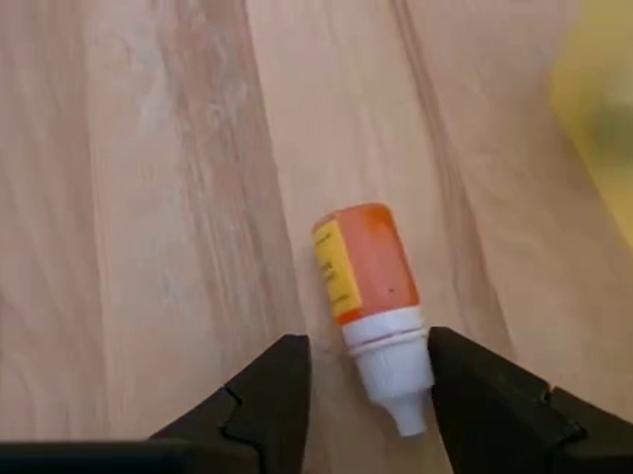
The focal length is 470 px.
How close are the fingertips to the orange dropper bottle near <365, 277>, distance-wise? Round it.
roughly 2cm
